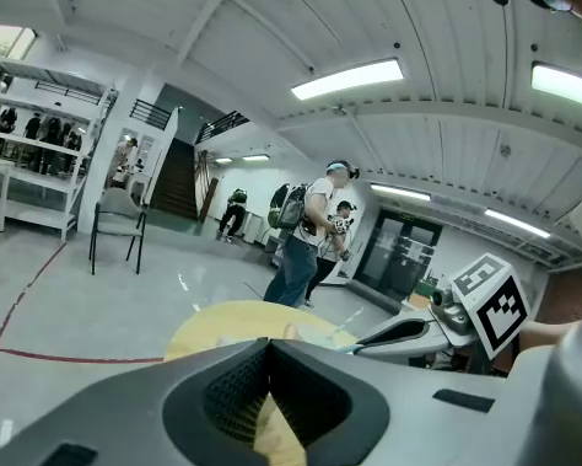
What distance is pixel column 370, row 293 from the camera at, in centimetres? approx. 471.1 centimetres
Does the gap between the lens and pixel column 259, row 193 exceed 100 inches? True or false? true
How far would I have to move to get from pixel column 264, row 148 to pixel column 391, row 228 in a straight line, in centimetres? approx. 410.8 centimetres
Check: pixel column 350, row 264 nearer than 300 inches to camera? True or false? true
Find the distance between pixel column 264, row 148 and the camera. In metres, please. approx. 4.974 metres
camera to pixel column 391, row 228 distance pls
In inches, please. approx. 193.6 inches
